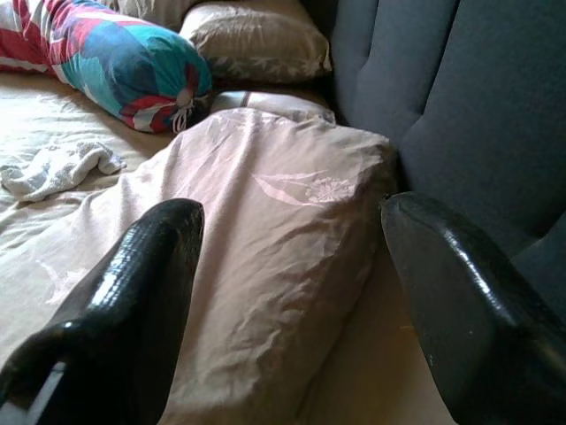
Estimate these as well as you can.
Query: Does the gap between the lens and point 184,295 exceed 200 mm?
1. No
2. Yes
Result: 1. No
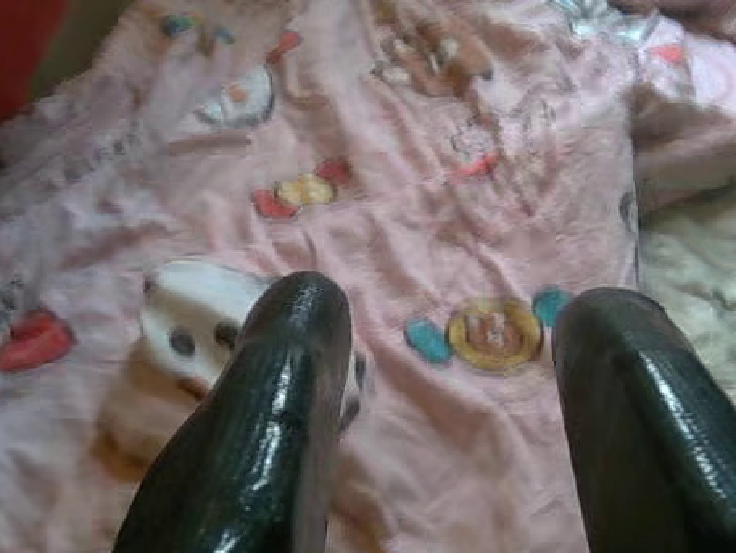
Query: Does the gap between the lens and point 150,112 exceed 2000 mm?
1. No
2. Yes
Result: 1. No
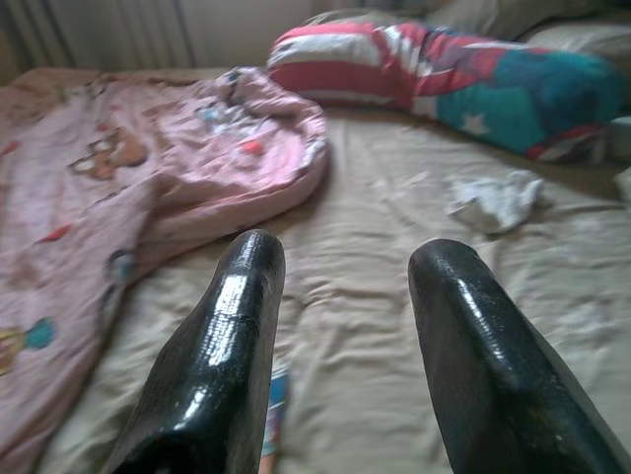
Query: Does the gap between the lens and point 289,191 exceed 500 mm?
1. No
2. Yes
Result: 2. Yes
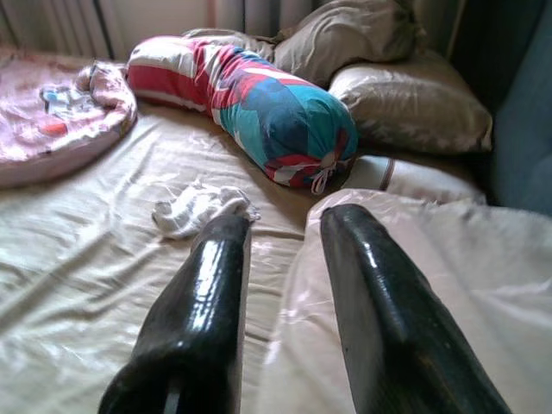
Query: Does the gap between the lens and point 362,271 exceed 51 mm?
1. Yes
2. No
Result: 1. Yes
